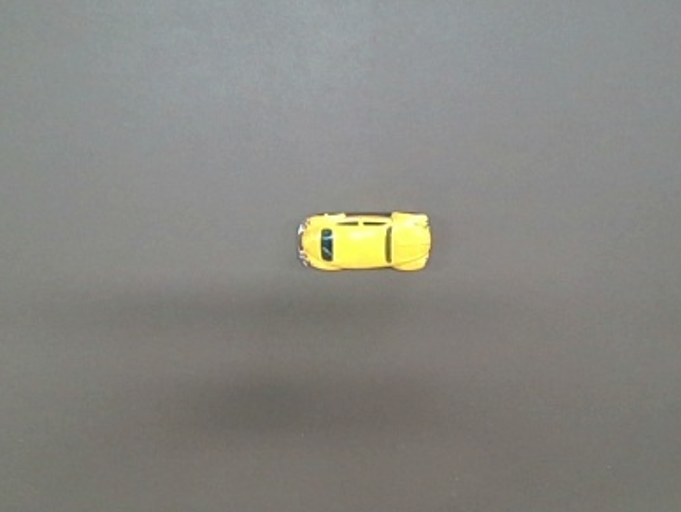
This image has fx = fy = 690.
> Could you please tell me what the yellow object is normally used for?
Playing with or collecting
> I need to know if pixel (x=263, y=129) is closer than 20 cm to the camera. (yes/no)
No
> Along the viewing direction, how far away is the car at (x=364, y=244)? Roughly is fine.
55 cm
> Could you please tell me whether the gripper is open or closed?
The gripper isn't visible in this photo, so I can't tell.
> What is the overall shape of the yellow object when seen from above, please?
A rounded, elongated rectangle
